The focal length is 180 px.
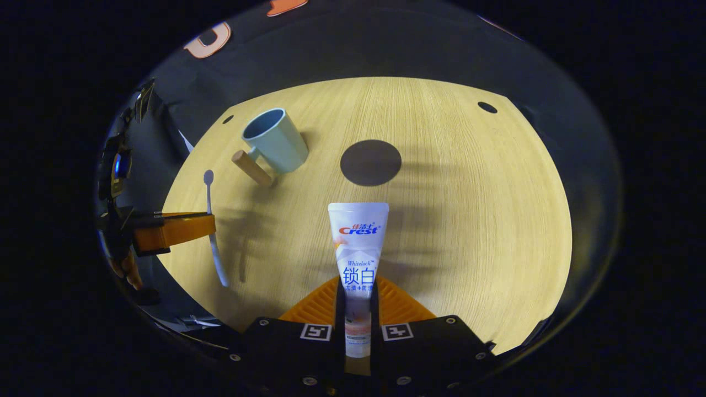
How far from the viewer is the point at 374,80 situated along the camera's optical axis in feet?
1.131

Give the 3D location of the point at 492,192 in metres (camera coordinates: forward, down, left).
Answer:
(0.185, -0.017, -0.185)

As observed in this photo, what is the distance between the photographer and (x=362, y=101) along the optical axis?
31.0 cm

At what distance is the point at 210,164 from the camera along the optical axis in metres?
0.334

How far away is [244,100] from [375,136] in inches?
23.44

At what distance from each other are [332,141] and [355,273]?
232mm

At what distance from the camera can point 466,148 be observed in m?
0.219

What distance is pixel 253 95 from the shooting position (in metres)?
0.450

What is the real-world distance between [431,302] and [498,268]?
9.5 cm

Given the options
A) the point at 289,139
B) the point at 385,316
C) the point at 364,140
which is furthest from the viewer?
the point at 364,140

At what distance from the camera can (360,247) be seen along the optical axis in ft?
0.374

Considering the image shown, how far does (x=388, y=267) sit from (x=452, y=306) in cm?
9.5

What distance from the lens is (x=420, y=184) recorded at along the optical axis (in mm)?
211

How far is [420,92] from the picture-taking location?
29.6 cm

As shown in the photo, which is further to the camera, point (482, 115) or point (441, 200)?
point (482, 115)

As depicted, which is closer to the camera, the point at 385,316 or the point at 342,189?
the point at 385,316

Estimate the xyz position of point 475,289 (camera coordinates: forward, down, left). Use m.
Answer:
(0.143, 0.110, -0.137)

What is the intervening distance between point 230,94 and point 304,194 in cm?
63.0

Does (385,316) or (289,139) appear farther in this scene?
(289,139)

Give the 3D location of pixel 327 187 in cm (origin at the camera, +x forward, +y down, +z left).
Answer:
(23.4, -2.4, 3.5)

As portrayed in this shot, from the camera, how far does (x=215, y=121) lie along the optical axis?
468mm

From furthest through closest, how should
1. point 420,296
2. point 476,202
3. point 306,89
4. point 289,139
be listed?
point 306,89 → point 289,139 → point 476,202 → point 420,296

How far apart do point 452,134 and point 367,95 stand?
204mm
